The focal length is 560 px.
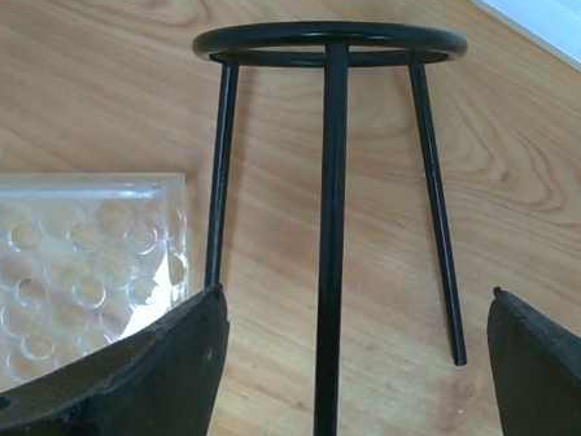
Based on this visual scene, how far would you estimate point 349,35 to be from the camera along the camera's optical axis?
133 mm

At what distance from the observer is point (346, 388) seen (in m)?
0.236

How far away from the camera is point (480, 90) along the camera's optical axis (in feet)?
0.696

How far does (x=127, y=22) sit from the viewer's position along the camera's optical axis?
0.706 feet

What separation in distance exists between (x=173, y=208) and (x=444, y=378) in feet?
0.435

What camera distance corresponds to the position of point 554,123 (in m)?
0.212

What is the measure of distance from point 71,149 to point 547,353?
0.189 meters

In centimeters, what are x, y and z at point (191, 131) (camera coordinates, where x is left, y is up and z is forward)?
(3.7, 3.3, 22.1)

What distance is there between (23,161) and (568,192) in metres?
0.214

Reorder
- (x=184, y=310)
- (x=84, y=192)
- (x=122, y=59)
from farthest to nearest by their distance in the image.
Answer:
(x=122, y=59)
(x=84, y=192)
(x=184, y=310)

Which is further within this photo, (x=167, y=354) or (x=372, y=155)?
(x=372, y=155)

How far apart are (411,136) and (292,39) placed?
0.094 meters

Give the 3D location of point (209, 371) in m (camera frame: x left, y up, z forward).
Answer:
(0.018, -0.036, 0.132)

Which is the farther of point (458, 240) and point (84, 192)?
point (458, 240)

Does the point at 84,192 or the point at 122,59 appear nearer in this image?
the point at 84,192

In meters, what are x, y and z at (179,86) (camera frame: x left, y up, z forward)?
(0.041, 0.049, 0.218)

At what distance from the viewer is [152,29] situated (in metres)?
0.215

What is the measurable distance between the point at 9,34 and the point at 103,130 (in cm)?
4.6

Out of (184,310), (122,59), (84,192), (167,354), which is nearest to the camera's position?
(167,354)

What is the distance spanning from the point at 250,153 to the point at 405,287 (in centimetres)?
8.2

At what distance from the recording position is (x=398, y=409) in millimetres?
237

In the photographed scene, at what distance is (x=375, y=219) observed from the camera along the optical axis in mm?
223

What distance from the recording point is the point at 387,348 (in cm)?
23.2
